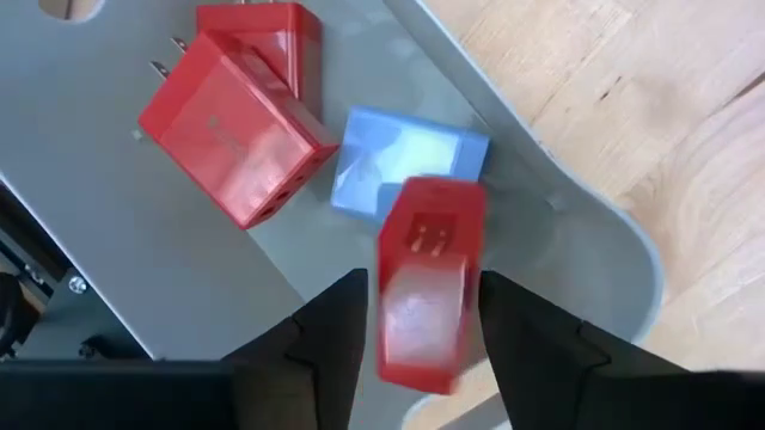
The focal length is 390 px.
Give the fingertip-relative position of the red block seen at (428, 269), gripper frame.
Answer: Right by 1 mm, up by 10 mm and back by 9 mm.
sideways and vertical correction to aim the gripper at the pale-blue block seen at (407, 155)?
Answer: Left by 2 mm and up by 27 mm.
With 30 mm more along my pointing direction, would I still be short of the pale-blue block seen at (407, 155)? (Y/N)
Answer: Y.
